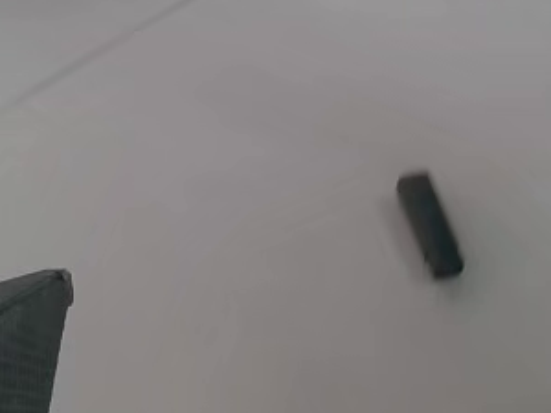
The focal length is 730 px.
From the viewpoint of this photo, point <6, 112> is 10.2in away.
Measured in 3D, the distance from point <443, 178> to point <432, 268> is 1.5in.
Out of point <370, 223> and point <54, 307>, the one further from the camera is point <370, 223>.
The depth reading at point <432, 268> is 7.6in.
